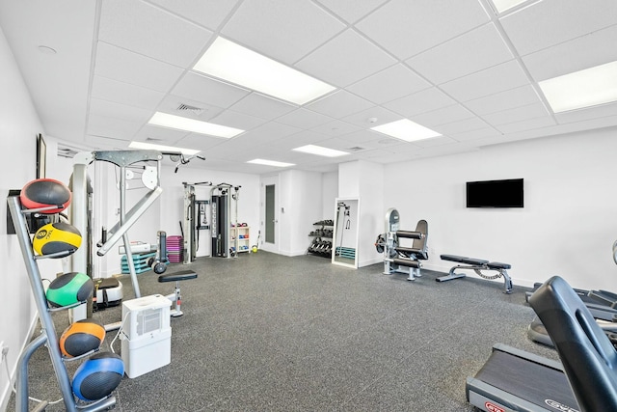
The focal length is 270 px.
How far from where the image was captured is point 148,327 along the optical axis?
2.31 meters

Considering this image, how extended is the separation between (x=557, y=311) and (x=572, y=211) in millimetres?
4971

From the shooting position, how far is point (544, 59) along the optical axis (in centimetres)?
222

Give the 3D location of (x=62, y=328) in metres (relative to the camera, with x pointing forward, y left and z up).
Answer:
(3.03, 2.77, -1.38)

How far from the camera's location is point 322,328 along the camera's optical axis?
10.2ft

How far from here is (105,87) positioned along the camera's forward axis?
8.67ft

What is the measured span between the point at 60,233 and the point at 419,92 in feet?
10.5

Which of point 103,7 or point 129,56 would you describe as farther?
point 129,56

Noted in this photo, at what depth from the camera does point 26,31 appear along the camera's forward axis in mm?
1830

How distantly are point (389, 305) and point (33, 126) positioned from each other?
15.9 ft

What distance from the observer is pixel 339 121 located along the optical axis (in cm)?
369

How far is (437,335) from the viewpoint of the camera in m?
2.97

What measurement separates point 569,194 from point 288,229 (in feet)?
20.3

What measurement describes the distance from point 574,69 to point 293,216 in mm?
6572

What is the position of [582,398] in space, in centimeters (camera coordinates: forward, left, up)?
(78, -79, -56)

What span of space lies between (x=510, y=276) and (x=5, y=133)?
684cm

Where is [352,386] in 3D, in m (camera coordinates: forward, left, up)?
(2.10, -0.34, -1.41)

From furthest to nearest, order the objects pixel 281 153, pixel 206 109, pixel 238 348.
1. pixel 281 153
2. pixel 206 109
3. pixel 238 348

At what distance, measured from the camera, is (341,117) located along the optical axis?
354 cm

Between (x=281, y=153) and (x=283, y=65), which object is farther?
(x=281, y=153)

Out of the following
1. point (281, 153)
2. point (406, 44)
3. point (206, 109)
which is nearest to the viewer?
point (406, 44)

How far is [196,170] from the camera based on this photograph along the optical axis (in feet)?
25.3

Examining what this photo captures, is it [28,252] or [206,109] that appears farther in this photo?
[206,109]
